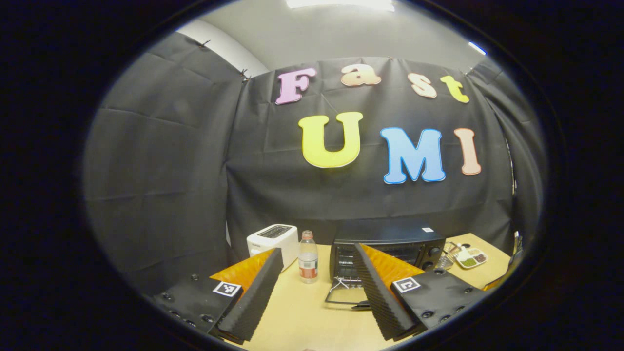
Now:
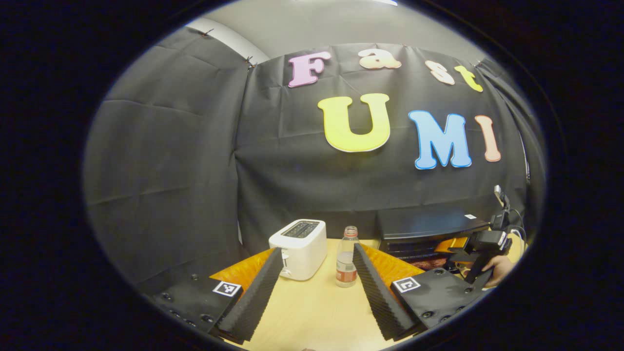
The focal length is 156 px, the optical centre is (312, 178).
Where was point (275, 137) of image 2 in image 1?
[260, 151]
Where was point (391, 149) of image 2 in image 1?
[362, 165]
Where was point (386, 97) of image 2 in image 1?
[360, 116]
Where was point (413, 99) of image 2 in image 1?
[389, 115]
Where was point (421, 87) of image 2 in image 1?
[400, 102]
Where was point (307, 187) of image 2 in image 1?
[285, 197]
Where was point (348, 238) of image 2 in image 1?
[305, 240]
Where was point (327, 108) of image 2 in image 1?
[306, 127]
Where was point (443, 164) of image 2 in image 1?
[414, 178]
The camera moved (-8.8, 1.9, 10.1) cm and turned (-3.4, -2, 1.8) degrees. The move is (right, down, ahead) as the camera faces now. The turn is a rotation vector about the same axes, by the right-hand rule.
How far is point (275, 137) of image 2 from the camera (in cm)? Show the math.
In image 1: (260, 151)
Lens distortion: too large to triangulate
Depth: about 76.1 cm
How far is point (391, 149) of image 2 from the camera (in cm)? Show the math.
In image 1: (362, 165)
Lens distortion: too large to triangulate
Depth: about 62.2 cm
